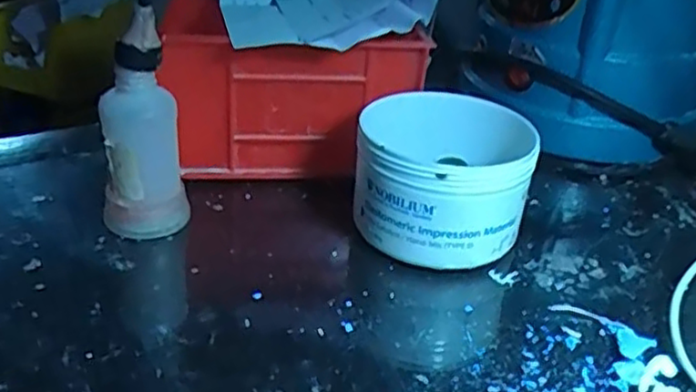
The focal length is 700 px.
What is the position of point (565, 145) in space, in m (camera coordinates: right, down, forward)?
(0.141, -0.033, 0.458)

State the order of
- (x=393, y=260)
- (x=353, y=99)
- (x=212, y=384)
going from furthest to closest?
(x=353, y=99) > (x=393, y=260) > (x=212, y=384)

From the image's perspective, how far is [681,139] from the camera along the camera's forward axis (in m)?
0.443

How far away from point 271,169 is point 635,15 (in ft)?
0.775

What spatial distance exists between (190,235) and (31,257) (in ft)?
0.256

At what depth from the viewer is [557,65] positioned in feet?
1.475

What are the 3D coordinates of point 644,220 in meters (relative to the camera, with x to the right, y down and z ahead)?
(0.174, 0.014, 0.413)

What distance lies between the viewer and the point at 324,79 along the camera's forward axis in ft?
1.288

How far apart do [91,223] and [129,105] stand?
77mm

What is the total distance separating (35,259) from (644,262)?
0.315 m

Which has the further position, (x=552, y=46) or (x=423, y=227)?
(x=552, y=46)

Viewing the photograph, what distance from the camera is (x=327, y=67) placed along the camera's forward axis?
38.7 centimetres

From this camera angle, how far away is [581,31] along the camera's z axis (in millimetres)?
433

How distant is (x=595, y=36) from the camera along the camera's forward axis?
0.430m

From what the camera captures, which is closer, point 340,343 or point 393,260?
point 340,343

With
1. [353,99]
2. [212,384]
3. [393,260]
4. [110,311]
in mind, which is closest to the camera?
[212,384]

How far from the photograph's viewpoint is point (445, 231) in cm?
34.4

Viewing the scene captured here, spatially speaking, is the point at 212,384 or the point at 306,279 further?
the point at 306,279

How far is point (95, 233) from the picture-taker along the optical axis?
14.35 inches

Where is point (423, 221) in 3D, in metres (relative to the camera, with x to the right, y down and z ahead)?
(0.037, 0.012, 0.342)

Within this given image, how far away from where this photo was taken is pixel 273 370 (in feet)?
0.959

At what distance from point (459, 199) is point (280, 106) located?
0.409 ft

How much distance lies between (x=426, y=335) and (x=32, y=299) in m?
0.181
